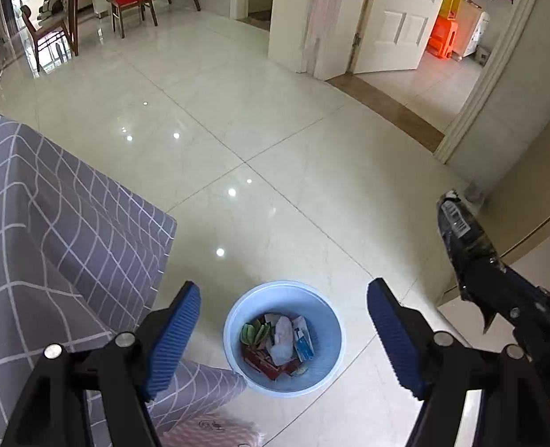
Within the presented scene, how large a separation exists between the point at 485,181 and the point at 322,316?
1.052m

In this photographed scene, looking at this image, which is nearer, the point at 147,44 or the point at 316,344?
the point at 316,344

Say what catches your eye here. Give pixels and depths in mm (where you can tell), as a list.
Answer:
- counter [15,227]
- blue trash bin [232,343]
- floor [280,148]: 1072 mm

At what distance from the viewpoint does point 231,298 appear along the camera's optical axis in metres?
0.753

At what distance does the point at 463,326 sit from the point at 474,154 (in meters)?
0.760

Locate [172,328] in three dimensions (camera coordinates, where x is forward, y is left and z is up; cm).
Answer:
(8.5, 3.5, -3.7)

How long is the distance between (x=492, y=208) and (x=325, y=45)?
3.763 feet

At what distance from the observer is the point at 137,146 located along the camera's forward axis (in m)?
1.026

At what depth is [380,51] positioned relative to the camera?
4.575 ft

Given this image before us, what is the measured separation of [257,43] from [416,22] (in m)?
1.139

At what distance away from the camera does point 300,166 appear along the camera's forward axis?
3.380 feet

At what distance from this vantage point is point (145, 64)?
1.427 metres

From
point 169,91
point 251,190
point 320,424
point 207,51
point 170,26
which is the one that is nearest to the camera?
point 320,424

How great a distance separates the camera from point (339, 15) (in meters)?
1.054

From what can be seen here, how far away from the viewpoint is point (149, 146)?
3.379 ft

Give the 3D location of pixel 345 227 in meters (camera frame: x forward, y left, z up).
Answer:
(0.907, -0.239, -0.015)

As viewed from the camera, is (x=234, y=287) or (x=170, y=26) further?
(x=170, y=26)

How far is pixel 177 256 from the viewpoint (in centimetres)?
80.0
